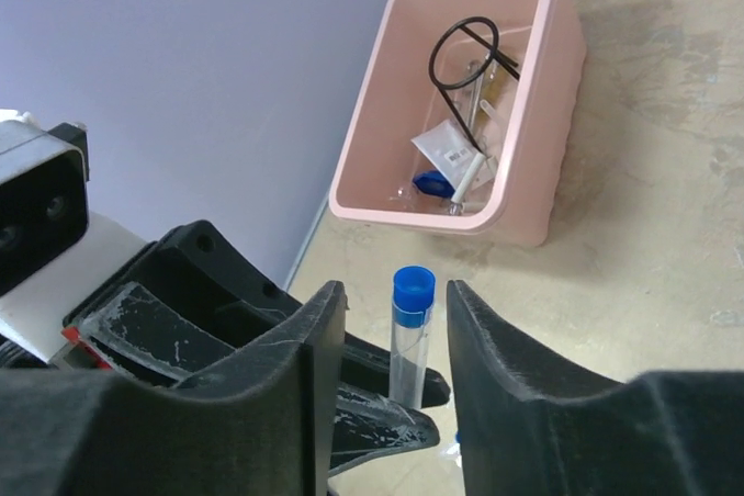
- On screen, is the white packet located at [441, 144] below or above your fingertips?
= above
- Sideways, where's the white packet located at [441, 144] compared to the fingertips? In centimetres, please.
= right by 5.0
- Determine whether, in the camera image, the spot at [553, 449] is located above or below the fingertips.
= below
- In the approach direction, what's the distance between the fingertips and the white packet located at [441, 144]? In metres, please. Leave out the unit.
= 0.362
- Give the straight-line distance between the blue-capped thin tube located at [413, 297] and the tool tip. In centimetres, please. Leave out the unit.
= 1.4
